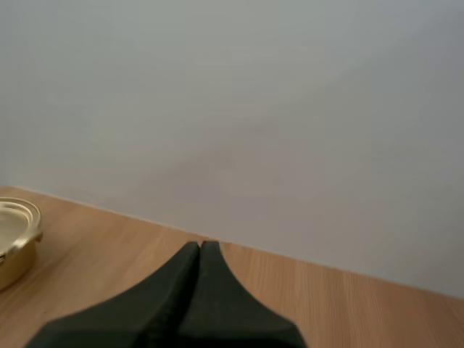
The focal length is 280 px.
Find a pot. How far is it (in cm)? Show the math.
Position in the image: (11, 264)
Edge pixels: (21, 199), (21, 277)
Size in pixels = 277 - 199 = 78 px
True size ~ 11.5 cm
Depth = focal length * true size / size in pixels = 280 * 11.5 / 78 = 41.3 cm
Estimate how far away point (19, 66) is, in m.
0.48
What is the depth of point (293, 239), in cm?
50.5
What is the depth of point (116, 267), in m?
0.44
